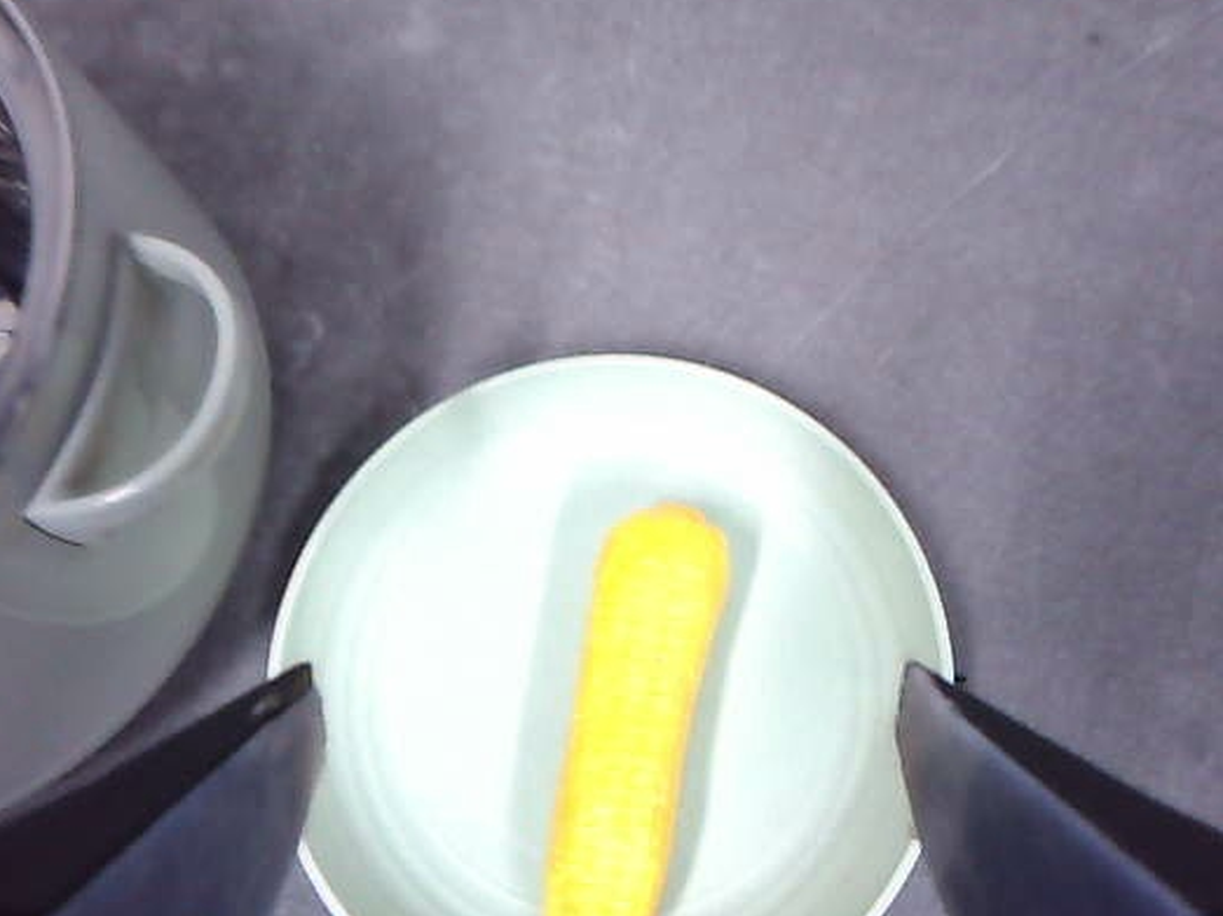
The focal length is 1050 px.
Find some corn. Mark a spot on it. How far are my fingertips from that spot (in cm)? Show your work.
Where the fingertips would meet: at (610, 690), depth ≈ 13.4 cm
Corn: at (664, 565), depth ≈ 30.2 cm
Forward = object depth − fingertip depth = 30.2 − 13.4 = 16.8 cm
Right of the fingertips ≈ 1.5 cm
Down from the fingertips ≈ -0.3 cm
Distance = √(forward² + right² + down²) = √(16.8² + 1.5² + (-0.3)²) = 16.9 cm
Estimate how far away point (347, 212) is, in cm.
39.7
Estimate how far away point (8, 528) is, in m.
0.232
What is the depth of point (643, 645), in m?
0.296
